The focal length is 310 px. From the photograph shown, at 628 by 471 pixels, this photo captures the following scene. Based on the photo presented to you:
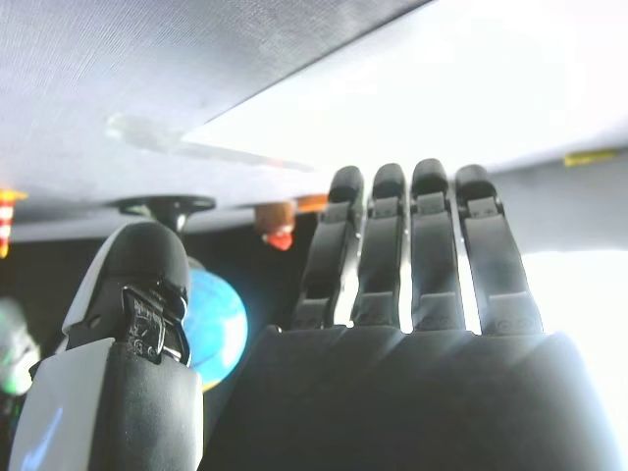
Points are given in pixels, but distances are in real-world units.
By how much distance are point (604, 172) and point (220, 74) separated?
1.474ft

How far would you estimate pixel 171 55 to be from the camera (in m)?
0.113

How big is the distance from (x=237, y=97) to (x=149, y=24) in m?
0.059

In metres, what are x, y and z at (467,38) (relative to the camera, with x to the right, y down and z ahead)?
(0.055, -0.082, 0.124)

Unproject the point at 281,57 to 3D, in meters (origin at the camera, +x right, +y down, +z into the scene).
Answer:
(-0.022, -0.074, 0.124)

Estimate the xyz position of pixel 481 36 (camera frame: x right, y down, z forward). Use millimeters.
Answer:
(60, -83, 123)

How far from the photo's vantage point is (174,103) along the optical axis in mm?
151

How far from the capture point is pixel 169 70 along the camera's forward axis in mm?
123

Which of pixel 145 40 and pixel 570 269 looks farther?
pixel 570 269

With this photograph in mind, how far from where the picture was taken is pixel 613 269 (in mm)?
376

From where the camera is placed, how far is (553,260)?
0.416 metres

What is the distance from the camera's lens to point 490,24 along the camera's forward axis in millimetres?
115

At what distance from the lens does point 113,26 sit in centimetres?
9.5

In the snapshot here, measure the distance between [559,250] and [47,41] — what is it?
1.692 feet

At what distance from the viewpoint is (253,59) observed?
123mm

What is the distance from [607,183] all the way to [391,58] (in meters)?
0.389

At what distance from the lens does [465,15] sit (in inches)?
4.29

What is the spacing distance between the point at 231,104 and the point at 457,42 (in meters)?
0.111

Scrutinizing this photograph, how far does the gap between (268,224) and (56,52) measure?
420mm
